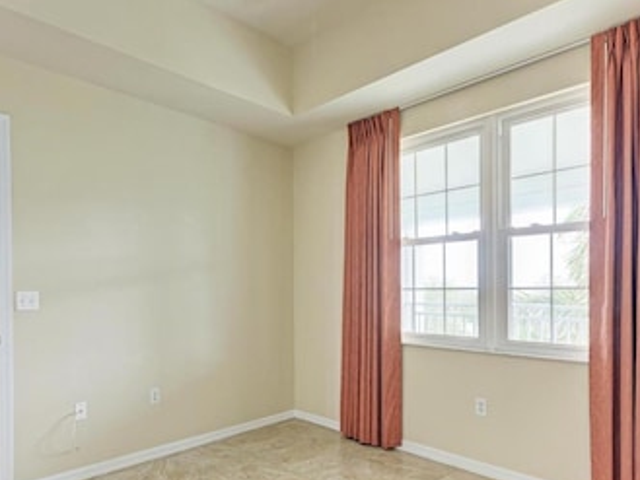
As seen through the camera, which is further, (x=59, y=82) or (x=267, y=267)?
(x=267, y=267)

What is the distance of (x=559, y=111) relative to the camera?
292cm

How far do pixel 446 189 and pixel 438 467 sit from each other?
194 centimetres

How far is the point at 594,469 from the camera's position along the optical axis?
2448mm

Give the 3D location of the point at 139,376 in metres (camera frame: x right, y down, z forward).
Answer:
(-1.32, 1.00, 3.08)

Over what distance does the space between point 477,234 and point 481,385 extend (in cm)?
101

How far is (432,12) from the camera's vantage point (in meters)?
2.84

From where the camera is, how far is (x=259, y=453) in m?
3.21

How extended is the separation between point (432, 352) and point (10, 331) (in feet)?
9.12

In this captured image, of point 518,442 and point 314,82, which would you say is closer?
point 518,442

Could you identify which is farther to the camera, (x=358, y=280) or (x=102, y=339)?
(x=358, y=280)

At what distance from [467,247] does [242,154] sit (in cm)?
200

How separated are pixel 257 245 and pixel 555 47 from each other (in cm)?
250

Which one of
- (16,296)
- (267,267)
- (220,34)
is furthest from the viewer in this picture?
(267,267)

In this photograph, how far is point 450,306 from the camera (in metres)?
3.30

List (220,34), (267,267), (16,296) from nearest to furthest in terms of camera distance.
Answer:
(16,296) < (220,34) < (267,267)

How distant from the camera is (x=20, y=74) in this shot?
2.70 metres

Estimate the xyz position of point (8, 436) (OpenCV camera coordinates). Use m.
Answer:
(-1.84, 1.16, 2.40)

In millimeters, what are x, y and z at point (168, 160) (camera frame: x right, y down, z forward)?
(-1166, -575, 3410)

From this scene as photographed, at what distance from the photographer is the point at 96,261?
293cm

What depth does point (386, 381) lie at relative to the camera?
133 inches

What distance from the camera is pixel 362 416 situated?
136 inches

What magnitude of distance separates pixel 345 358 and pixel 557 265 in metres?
1.66
